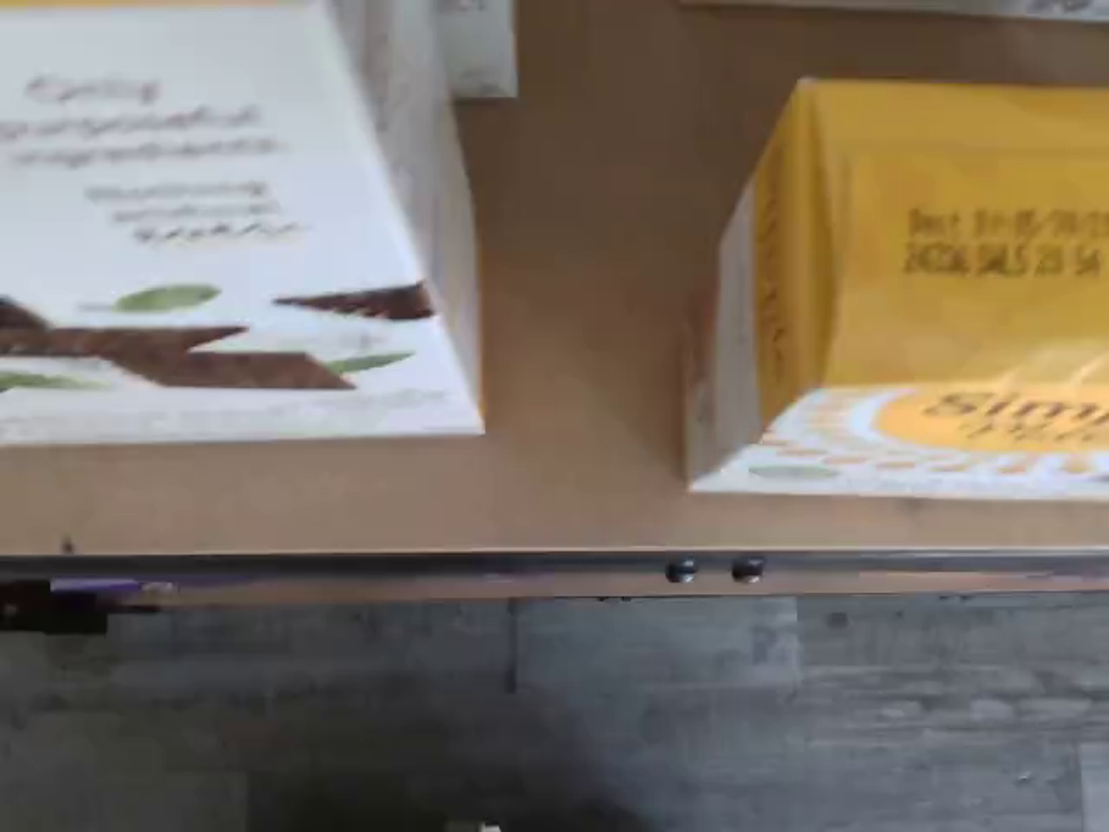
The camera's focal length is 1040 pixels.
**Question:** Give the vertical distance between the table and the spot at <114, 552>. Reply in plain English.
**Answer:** Its height is 0.0 cm.

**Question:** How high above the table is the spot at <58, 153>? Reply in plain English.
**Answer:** Its height is 17.3 cm.

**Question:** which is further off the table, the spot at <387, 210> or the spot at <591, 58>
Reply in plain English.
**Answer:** The spot at <387, 210> is higher.

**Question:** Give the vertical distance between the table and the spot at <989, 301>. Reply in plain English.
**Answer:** It's 13.6 cm up.

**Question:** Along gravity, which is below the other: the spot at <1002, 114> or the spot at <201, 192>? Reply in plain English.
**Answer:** The spot at <1002, 114> is lower.

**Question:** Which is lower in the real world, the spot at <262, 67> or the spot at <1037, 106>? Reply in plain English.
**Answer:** It's the spot at <1037, 106>.

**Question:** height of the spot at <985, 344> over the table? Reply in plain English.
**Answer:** It's 13.5 cm up.

